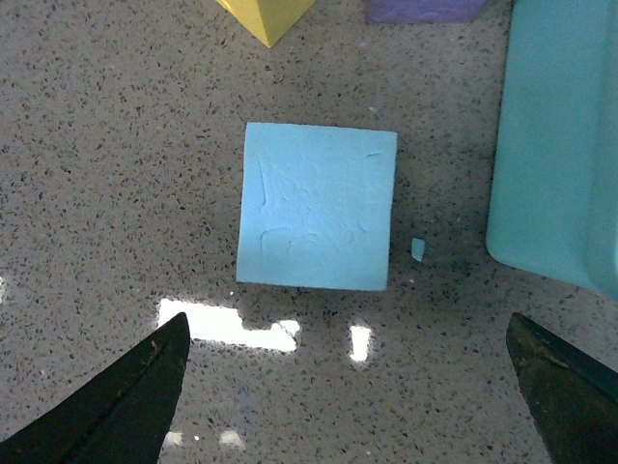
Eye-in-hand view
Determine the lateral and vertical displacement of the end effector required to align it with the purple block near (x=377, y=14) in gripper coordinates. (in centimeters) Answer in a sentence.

Move the gripper 2.5 centimeters to the right and 7.0 centimeters up.

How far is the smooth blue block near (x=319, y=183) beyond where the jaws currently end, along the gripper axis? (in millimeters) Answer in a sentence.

The approach depth from the fingertips to the smooth blue block near (x=319, y=183) is about 59 millimeters.

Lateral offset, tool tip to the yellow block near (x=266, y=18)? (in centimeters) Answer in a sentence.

The lateral offset of the yellow block near (x=266, y=18) from the gripper fingertips is 2.8 centimeters to the left.

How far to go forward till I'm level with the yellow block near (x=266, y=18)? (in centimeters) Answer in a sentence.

Looking down the gripper's axis, the fingertips are behind the yellow block near (x=266, y=18) by 12.9 centimeters.

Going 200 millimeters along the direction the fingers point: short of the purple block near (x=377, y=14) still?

nope

